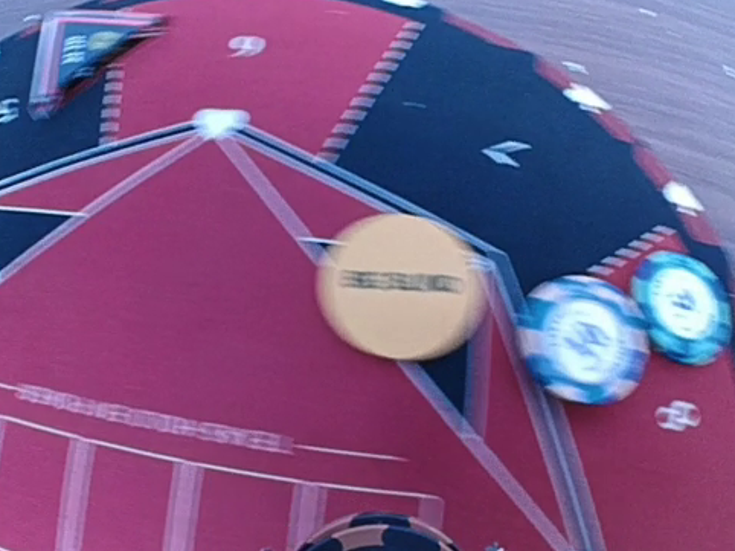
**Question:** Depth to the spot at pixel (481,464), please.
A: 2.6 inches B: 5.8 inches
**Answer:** B

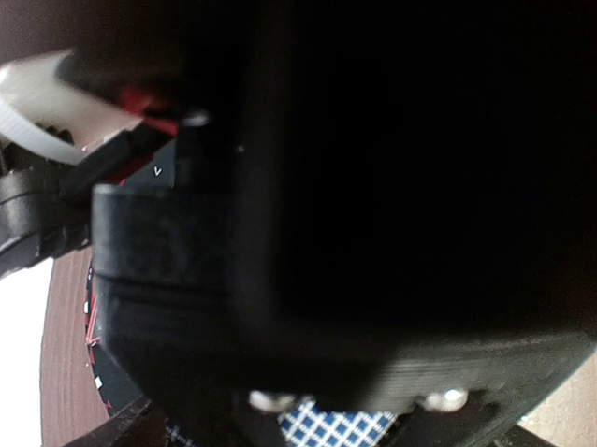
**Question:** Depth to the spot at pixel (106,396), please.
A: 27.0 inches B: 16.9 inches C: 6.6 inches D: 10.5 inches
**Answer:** D

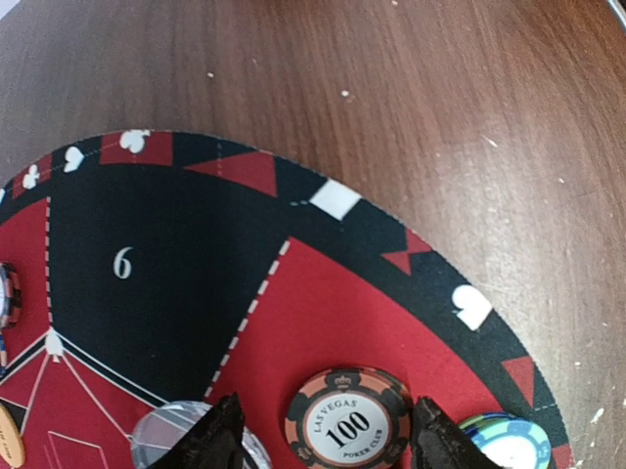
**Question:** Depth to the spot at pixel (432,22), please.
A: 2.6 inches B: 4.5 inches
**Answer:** B

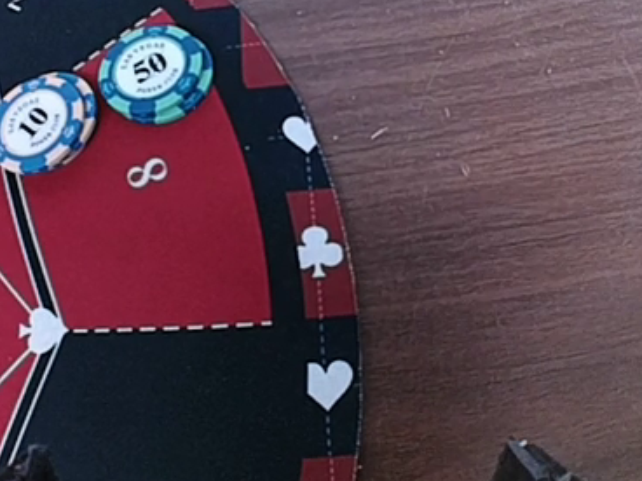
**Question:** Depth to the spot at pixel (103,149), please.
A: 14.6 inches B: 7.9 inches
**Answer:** B

